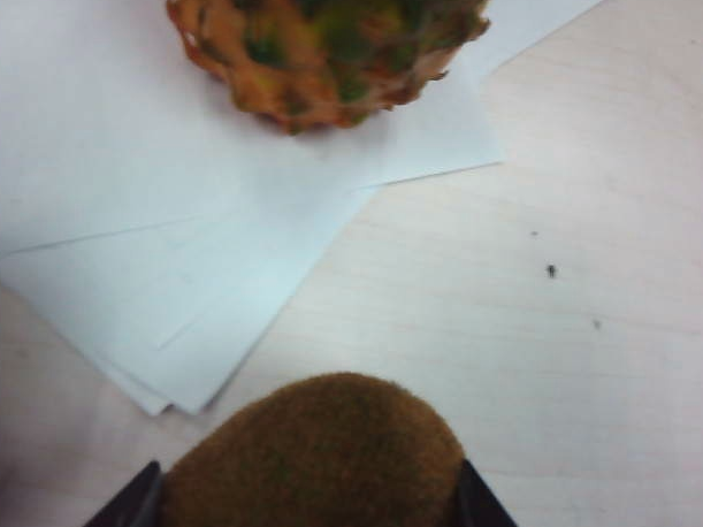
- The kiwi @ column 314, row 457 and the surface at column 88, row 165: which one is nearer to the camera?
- the kiwi @ column 314, row 457
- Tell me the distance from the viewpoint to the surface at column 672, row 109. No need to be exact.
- 23 cm
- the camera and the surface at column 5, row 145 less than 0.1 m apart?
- no
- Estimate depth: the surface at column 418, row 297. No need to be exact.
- 17 cm
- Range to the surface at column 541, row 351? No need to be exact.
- 17 cm
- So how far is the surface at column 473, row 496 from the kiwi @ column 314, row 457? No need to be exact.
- 3 cm
